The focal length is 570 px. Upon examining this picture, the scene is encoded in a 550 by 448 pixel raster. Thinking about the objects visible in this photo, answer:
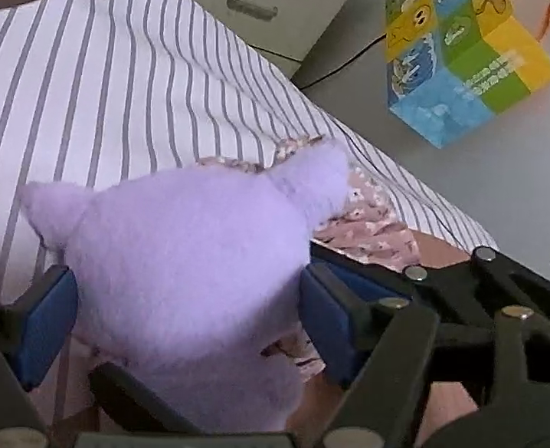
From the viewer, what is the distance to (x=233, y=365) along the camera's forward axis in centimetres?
14.9

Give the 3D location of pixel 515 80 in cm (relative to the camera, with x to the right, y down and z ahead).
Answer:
(28.5, -15.5, 61.1)

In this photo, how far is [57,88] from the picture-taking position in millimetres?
223

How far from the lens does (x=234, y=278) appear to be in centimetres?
14.8

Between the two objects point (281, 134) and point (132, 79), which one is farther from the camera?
point (281, 134)

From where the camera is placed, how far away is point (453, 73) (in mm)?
626

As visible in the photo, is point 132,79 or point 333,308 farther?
point 132,79

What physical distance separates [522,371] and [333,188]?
3.96 inches

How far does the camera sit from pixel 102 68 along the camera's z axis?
246 millimetres

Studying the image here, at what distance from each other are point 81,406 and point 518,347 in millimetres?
128

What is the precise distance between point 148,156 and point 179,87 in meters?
0.062

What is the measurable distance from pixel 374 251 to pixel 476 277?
0.037 m

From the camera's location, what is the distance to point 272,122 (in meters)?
0.325

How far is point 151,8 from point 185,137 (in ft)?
0.395

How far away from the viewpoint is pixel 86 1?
26.8cm

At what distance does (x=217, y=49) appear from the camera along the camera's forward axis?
357 millimetres

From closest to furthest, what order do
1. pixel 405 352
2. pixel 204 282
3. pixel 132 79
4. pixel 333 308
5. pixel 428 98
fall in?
1. pixel 405 352
2. pixel 333 308
3. pixel 204 282
4. pixel 132 79
5. pixel 428 98

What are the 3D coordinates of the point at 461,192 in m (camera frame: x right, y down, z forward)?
(0.248, -0.036, 0.733)

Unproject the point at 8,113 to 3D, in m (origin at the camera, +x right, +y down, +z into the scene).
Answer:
(-0.103, -0.041, 0.202)

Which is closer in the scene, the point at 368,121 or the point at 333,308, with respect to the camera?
the point at 333,308

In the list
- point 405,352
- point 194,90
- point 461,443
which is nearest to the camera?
point 461,443

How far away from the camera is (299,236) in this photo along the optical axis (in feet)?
0.521
